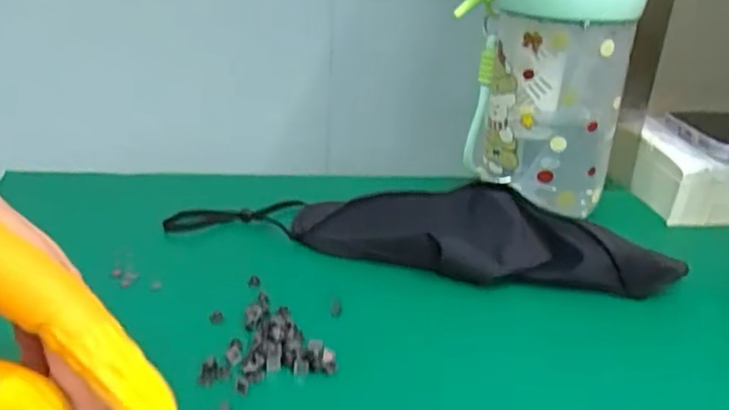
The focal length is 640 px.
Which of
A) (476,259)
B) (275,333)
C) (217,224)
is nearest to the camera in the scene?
(275,333)

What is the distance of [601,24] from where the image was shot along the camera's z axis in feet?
1.187

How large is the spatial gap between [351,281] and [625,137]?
249 millimetres

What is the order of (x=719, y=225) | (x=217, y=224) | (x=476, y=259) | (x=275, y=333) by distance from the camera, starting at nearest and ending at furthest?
(x=275, y=333) → (x=476, y=259) → (x=217, y=224) → (x=719, y=225)

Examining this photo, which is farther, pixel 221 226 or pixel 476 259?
pixel 221 226

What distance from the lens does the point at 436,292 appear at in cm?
41.4

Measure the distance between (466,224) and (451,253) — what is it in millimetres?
25

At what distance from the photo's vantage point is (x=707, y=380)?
37.4 centimetres

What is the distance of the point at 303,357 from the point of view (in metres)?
0.273

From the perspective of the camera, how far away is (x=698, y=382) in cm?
37.6

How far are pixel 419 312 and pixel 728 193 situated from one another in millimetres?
224

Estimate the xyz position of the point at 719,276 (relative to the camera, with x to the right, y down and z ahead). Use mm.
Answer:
(220, 44, 394)

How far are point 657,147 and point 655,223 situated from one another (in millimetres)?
53

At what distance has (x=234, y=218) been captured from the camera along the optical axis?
1.310 ft

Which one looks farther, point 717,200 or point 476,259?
point 717,200

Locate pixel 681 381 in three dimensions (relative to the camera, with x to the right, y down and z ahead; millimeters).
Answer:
(190, 106, 382)

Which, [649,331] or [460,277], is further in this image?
[649,331]

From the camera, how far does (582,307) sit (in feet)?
1.389

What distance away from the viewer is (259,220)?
0.395 meters

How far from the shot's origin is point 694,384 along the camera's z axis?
1.237 ft

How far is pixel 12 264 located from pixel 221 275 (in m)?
0.227

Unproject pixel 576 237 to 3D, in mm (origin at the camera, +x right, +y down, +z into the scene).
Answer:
(114, 18, 342)

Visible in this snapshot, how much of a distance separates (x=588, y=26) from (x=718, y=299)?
0.183m
